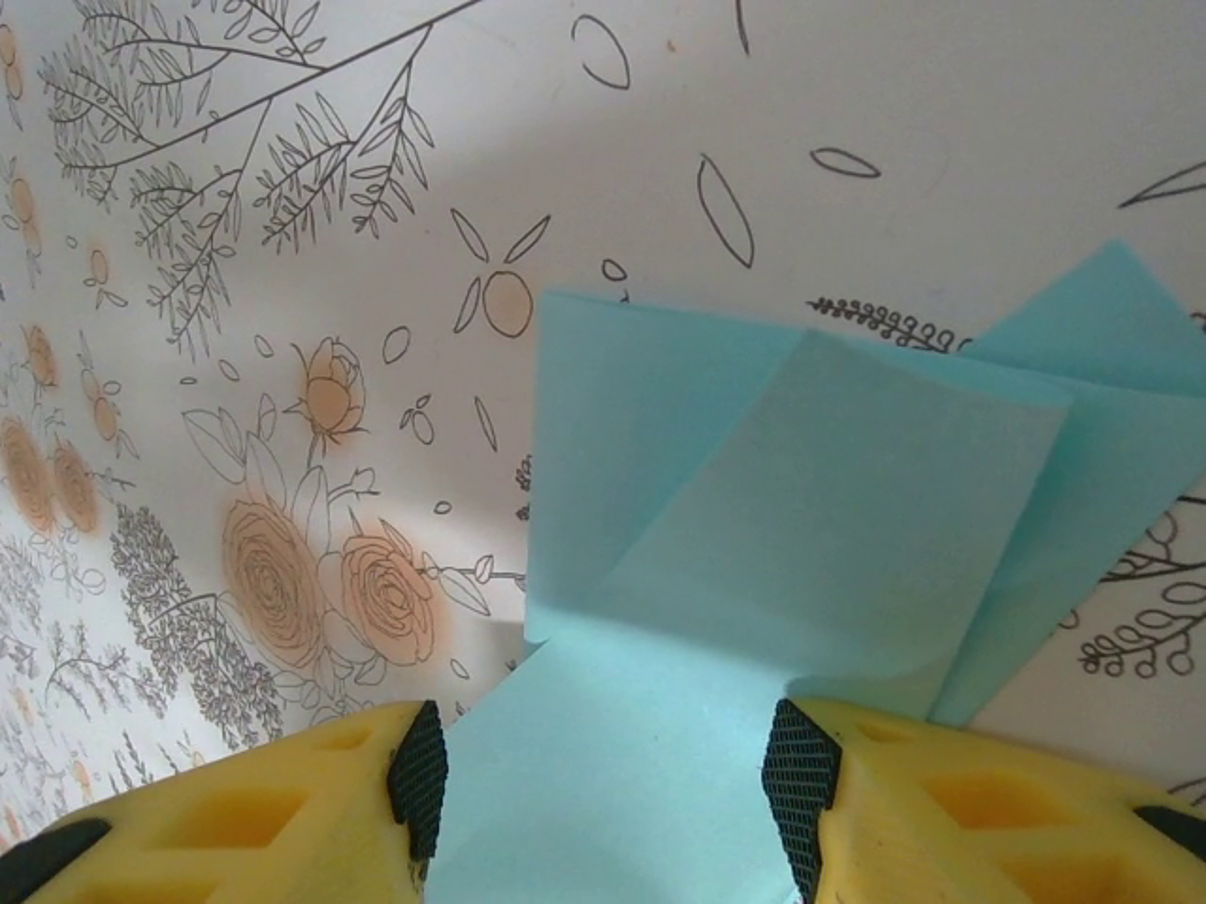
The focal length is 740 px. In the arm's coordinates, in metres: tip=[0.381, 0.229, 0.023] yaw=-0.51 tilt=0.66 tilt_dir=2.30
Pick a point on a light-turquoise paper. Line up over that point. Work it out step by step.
Light-turquoise paper: at (777, 509)
Where the gripper would land: (657, 697)
Offset right in the image ~ 0.015 m
Offset up in the image ~ 0.030 m
Image right, in the arm's axes = (cos(yaw), sin(yaw)) = (cos(-0.51), sin(-0.51)) = (0.873, -0.488)
Image up, in the arm's axes = (-sin(yaw), cos(yaw)) = (0.488, 0.873)
Move = offset right * image right + offset up * image up = 0.015 * (0.873, -0.488) + 0.030 * (0.488, 0.873) = (0.028, 0.019) m
New position = tip + move = (0.381, 0.229) + (0.028, 0.019) = (0.409, 0.248) m
Distance to move = sqrt(0.028**2 + 0.019**2) = 0.034 m
Already lined up (within 0.02 m)? 0.034 >= 0.02, so no
